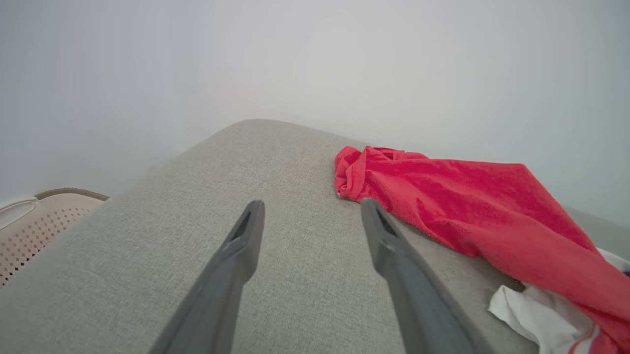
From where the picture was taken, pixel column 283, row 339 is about 18.3 cm away.
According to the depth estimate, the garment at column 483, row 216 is 26.4 cm from the camera.
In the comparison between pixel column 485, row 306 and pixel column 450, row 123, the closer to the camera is pixel column 485, row 306.
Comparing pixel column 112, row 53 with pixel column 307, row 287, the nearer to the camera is pixel column 307, row 287.
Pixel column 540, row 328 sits 19.1 cm from the camera.
